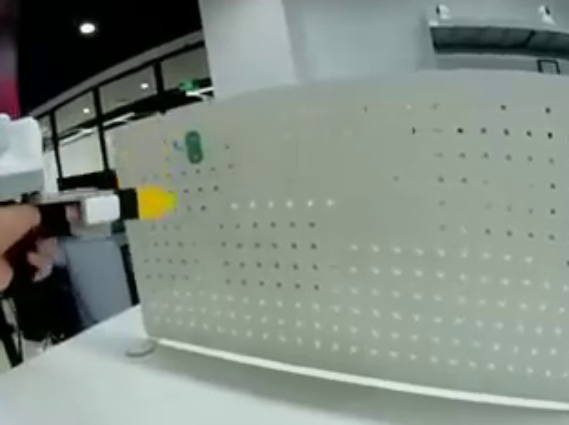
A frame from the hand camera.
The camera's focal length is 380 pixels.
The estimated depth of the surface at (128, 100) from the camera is 4239 mm.
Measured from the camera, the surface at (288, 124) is 451 mm away.
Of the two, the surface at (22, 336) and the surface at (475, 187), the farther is the surface at (22, 336).
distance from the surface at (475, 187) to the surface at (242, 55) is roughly 2748 mm
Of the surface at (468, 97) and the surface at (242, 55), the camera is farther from the surface at (242, 55).
